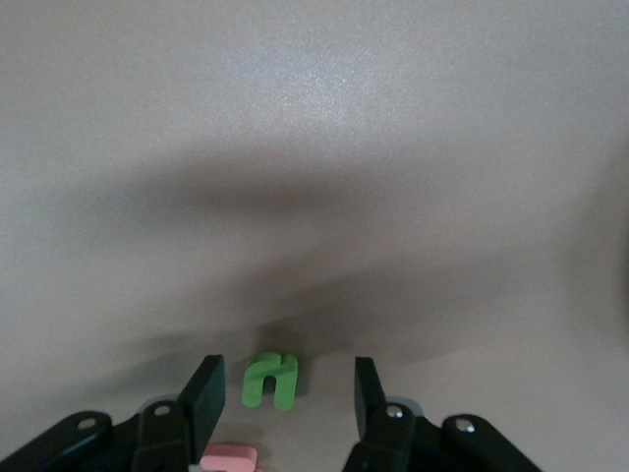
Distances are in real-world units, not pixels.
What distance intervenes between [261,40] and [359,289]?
0.108m

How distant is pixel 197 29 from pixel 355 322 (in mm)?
135

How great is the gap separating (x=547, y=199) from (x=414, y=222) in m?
0.059

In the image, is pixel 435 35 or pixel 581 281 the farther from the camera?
pixel 581 281

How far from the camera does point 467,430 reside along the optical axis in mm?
103

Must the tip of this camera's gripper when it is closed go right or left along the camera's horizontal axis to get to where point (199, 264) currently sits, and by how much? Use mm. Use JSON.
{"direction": "left", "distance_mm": 40}

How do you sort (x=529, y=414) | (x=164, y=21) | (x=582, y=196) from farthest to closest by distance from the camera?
(x=529, y=414), (x=582, y=196), (x=164, y=21)

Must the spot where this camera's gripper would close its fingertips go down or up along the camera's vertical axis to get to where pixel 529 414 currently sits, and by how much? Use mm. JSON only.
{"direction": "down", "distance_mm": 27}

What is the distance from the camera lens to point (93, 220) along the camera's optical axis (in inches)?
6.16

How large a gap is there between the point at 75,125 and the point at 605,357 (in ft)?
0.839

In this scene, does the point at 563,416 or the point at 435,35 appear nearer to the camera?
the point at 435,35

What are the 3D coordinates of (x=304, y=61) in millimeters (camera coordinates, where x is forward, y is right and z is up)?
(147, -5, 68)

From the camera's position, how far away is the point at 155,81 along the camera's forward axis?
0.480ft

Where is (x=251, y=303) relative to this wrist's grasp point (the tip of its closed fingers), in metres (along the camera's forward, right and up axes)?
(0.003, -0.018, 0.031)

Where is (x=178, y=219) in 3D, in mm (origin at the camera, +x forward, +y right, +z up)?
(158, -58, 7)

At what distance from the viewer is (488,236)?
16.5 cm

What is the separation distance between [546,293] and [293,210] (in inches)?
4.75

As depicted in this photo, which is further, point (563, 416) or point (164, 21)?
point (563, 416)

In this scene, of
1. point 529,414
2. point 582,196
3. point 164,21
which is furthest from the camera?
point 529,414

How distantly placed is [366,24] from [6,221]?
0.542 ft

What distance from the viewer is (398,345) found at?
0.571 feet

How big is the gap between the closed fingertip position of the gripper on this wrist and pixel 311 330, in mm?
21

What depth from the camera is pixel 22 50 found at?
0.142 meters

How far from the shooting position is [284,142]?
0.153m

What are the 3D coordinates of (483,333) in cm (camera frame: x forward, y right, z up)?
(17.4, 7.6, -4.4)

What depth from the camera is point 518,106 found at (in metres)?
0.154

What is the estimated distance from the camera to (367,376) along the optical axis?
13.8 centimetres
